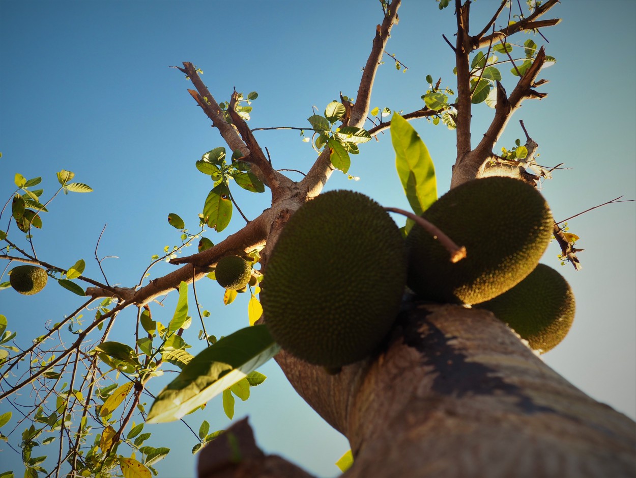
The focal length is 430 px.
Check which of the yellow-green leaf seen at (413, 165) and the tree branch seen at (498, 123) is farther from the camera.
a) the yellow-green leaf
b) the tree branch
b
